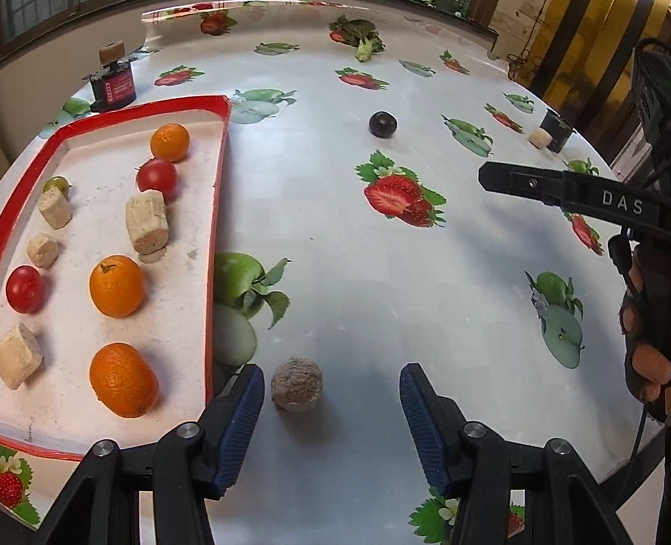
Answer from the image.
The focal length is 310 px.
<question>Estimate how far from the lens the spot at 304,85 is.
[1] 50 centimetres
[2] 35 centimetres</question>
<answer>2</answer>
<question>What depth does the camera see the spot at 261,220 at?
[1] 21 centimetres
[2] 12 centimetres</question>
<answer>1</answer>
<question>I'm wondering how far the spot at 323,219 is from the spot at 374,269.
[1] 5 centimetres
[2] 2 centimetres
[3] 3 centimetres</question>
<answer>1</answer>
